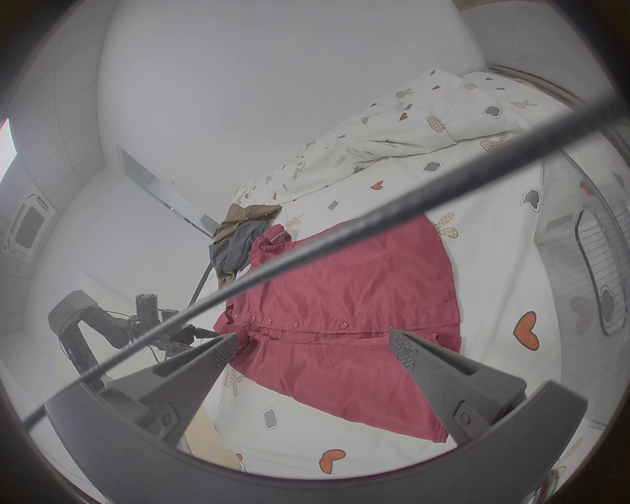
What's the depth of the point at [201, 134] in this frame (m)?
roughly 1.067 m
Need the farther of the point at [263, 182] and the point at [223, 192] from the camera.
the point at [223, 192]
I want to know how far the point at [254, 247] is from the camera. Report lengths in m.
roughly 0.543 m
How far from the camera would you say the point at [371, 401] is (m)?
roughly 0.146 m
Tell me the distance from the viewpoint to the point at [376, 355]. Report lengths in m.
roughly 0.176 m
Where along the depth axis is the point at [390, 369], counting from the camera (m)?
roughly 0.156 m
